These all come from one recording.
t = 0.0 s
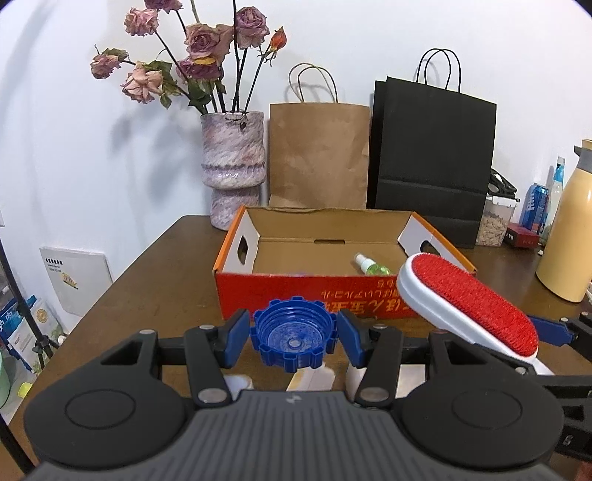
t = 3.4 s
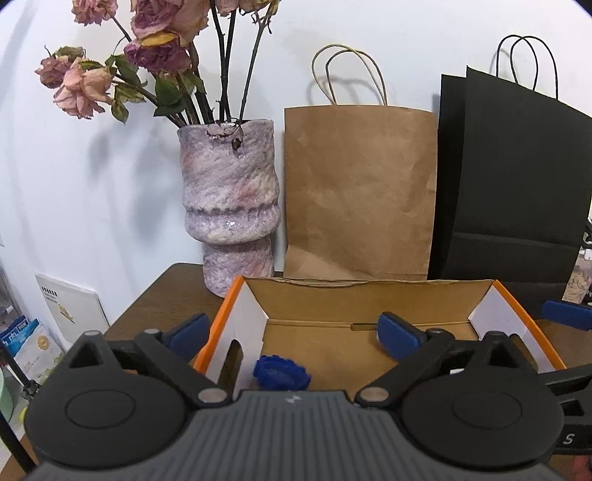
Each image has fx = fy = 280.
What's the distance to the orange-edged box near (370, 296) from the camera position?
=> Around 310 mm
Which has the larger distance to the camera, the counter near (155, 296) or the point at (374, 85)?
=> The counter near (155, 296)
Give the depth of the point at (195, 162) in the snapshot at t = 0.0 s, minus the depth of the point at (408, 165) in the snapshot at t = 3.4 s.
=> 301 mm
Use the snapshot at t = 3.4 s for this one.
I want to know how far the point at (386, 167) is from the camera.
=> Around 317 mm
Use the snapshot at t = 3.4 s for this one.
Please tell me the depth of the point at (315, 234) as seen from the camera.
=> Around 378 mm
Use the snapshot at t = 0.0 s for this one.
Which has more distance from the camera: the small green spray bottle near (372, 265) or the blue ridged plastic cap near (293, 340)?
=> The small green spray bottle
